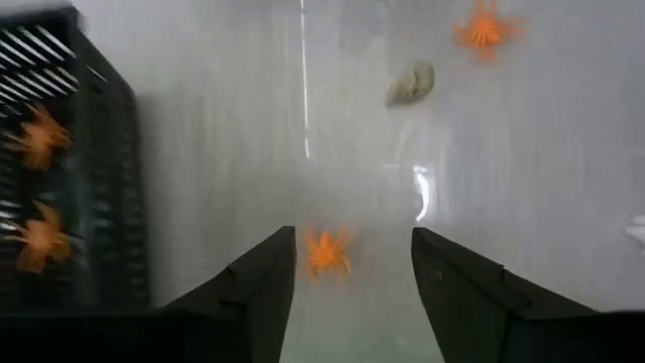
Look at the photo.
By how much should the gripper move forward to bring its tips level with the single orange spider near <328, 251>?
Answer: about 4.3 cm
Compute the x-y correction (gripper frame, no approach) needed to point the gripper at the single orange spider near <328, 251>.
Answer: 0.9 cm to the left and 3.0 cm down
